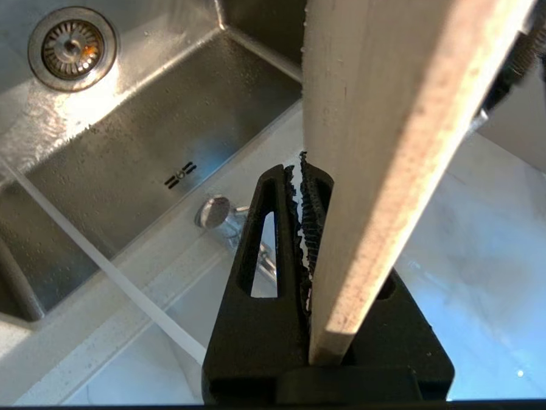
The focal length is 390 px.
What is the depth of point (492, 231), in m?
0.598
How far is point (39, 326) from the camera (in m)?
0.462
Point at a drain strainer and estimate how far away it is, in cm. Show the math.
Position in the image: (73, 36)
Opposite edges: (28, 49), (115, 49)
Apparent span = 115 - 28 = 87 px
Real span ≈ 10.7 cm
Depth = focal length × real span / apparent span = 390 × 10.7 / 87 = 48.0 cm
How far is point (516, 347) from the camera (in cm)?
52.7
